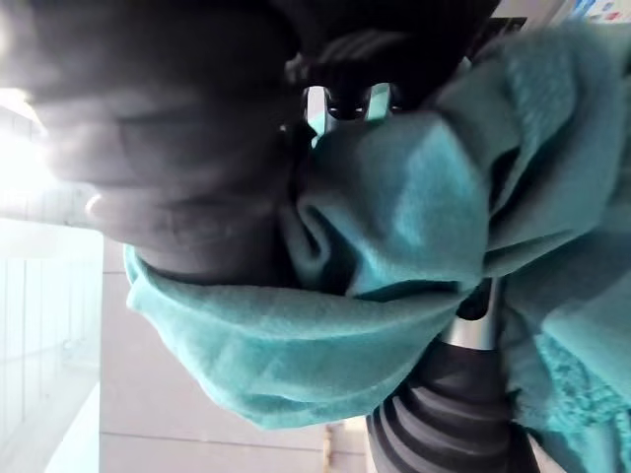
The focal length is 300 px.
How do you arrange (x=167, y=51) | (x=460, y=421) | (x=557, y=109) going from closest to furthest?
(x=167, y=51) → (x=557, y=109) → (x=460, y=421)

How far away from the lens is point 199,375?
81mm

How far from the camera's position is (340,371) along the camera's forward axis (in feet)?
0.234

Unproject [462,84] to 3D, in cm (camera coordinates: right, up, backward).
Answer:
(3.2, 3.4, -6.1)

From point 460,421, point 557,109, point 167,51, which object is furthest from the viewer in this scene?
point 460,421

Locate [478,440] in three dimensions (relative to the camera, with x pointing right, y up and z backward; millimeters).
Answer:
(53, -59, -91)

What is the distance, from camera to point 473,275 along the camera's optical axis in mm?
60

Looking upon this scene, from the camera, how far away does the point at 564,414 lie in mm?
79

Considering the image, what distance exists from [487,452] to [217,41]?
124 millimetres

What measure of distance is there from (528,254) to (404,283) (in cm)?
3.4

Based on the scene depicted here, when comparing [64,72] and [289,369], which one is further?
[289,369]

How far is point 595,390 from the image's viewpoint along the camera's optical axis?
73mm

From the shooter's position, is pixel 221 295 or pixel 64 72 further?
pixel 221 295

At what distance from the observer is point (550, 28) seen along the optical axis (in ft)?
0.207

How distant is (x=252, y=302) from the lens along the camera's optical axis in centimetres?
6.2

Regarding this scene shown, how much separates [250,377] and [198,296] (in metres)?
0.026

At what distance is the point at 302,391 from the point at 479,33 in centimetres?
8.9

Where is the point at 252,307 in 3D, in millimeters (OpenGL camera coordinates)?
(-11, -12, -62)

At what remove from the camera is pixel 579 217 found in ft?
0.216

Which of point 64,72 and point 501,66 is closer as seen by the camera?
point 64,72

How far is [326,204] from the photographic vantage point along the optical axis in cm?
6.1

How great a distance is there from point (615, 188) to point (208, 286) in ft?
0.325
